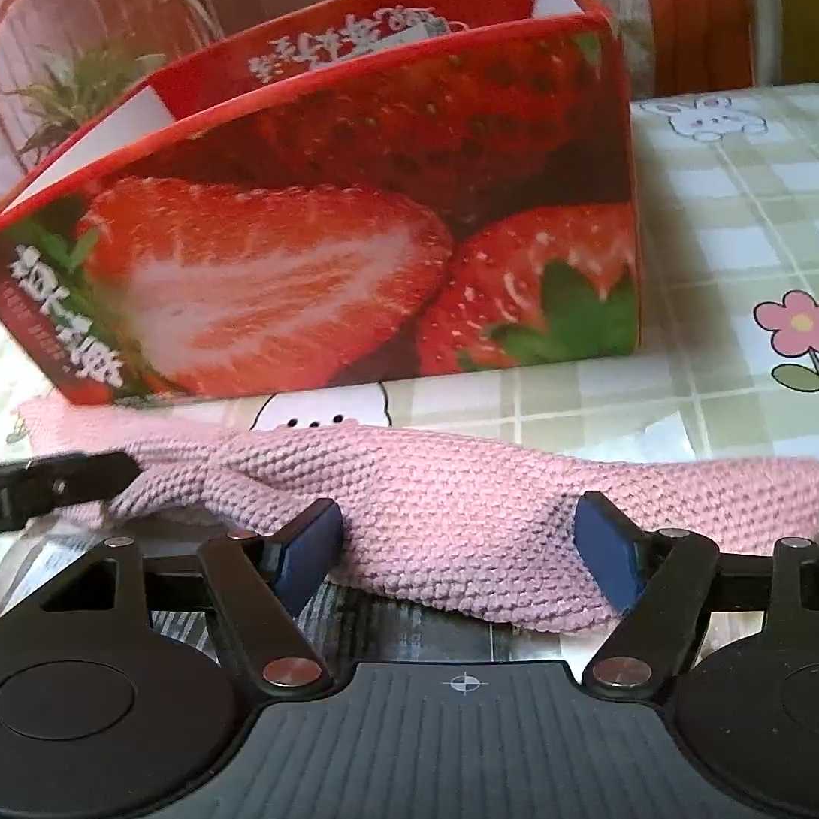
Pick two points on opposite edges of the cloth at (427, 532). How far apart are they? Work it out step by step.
Physical span ~ 4.7 cm
Edges: (422, 604), (436, 433)
Span in pixels = sqrt((436 - 422)**2 + (604 - 433)**2) = 172 px
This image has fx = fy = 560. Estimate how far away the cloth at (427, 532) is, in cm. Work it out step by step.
Depth = focal length * physical span / span in pixels = 560 * 4.7 / 172 = 15.3 cm
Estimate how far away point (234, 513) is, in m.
0.150
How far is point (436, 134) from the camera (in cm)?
14.8
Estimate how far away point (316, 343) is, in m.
0.215
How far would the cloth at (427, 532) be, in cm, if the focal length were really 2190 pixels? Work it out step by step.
Depth = focal length * physical span / span in pixels = 2190 * 4.7 / 172 = 59.8 cm
